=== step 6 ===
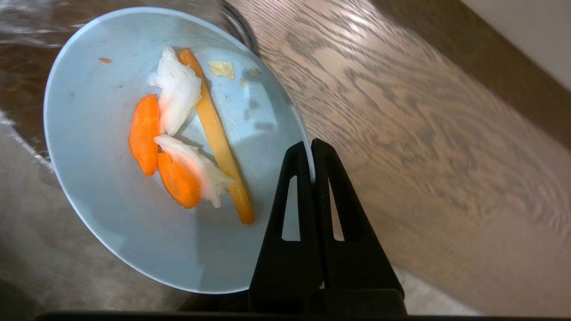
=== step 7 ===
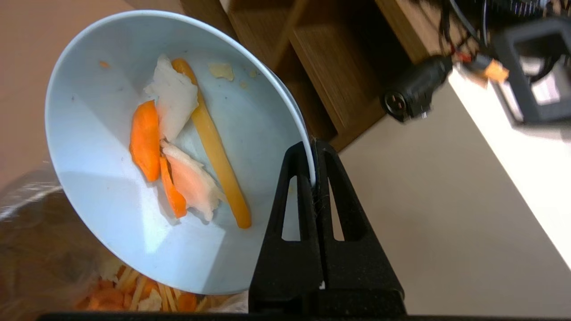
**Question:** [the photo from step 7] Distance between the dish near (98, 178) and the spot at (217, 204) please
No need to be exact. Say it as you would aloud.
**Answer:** six centimetres

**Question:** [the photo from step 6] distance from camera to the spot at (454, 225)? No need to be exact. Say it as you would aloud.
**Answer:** sixty-seven centimetres

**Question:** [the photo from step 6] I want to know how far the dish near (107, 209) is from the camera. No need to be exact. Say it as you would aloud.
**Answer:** fourteen centimetres

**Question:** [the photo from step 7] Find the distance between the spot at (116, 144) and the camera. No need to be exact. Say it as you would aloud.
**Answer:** fifteen centimetres

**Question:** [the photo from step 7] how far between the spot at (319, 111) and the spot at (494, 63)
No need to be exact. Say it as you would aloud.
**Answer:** thirty-four centimetres

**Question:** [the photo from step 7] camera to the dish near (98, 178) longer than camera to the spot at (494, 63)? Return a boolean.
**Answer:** false

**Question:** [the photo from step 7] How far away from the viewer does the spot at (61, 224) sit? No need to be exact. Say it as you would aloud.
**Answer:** twenty-five centimetres

